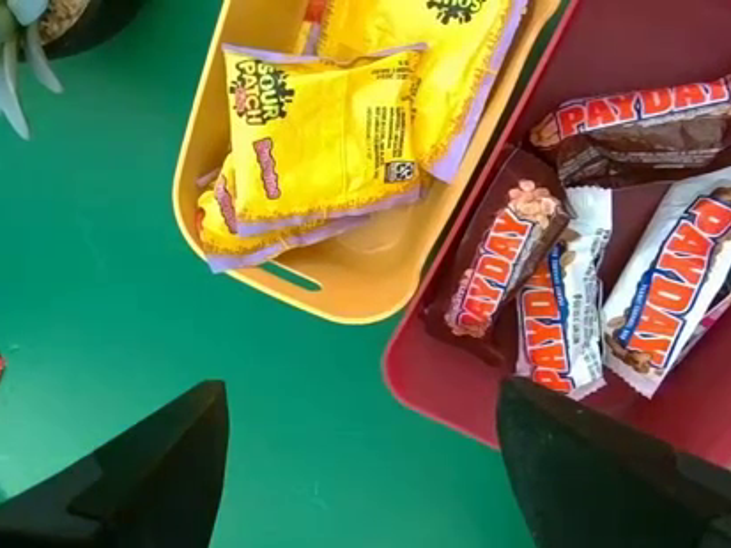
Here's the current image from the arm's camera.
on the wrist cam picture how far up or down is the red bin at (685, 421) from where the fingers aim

down 6.3 cm

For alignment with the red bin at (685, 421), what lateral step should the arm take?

right 14.3 cm

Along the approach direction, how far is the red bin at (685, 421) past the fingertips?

~10.3 cm

